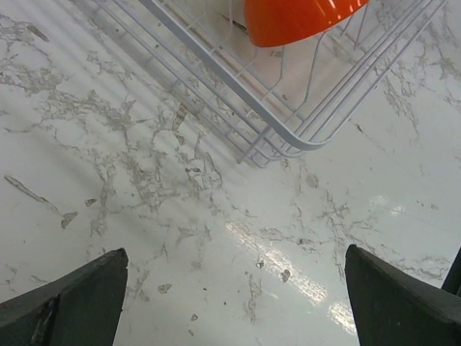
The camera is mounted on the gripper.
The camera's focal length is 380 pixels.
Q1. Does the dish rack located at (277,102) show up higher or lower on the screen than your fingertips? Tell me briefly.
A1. In the image, the dish rack located at (277,102) appears higher than the fingertips.

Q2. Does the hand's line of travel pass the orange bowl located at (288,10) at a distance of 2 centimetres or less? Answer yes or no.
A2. no

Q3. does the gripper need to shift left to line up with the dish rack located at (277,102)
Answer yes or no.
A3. no

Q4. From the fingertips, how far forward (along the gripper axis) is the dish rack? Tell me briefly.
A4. The dish rack is 23.1 centimetres ahead.

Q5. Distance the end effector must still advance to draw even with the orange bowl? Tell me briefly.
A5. 20.7 centimetres.

